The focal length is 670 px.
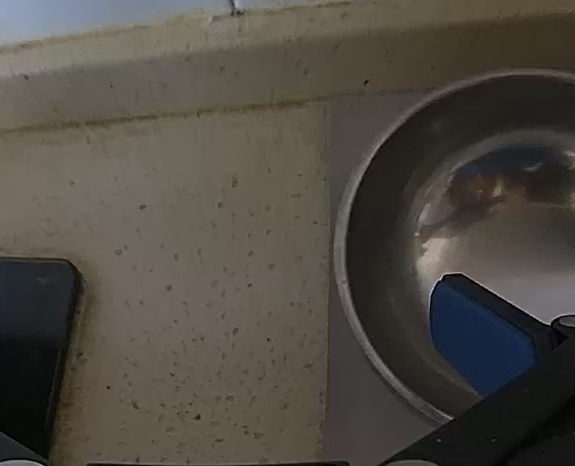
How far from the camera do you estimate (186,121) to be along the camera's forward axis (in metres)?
0.290

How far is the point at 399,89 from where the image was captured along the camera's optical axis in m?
0.270

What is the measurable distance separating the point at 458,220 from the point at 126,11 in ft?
0.519

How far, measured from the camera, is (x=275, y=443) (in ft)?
0.732

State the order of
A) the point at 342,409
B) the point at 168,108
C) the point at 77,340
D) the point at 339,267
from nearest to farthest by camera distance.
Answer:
1. the point at 339,267
2. the point at 342,409
3. the point at 77,340
4. the point at 168,108

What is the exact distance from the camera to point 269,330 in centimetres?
24.2

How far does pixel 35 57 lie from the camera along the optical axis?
0.894 feet

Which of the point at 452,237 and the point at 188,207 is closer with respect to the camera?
the point at 452,237

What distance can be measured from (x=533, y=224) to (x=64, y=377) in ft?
0.589

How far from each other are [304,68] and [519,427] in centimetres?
21.0

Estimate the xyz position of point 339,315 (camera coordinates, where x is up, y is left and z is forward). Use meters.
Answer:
(-0.030, -0.019, 0.238)

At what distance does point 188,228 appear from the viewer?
26.7 centimetres

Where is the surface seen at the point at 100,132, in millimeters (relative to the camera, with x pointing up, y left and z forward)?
(46, 86, 298)

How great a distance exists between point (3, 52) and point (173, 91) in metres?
0.084

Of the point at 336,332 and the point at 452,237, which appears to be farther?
the point at 336,332

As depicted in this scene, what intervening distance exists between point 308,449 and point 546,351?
0.450 ft

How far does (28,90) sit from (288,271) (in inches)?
5.70

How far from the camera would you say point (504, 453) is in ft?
0.230

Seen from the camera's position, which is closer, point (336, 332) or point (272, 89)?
point (336, 332)

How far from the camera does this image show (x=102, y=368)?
246 mm

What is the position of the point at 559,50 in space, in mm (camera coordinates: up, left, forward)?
(69, -111, 247)

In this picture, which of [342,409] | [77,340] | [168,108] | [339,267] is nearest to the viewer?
[339,267]

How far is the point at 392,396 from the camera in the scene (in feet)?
0.726
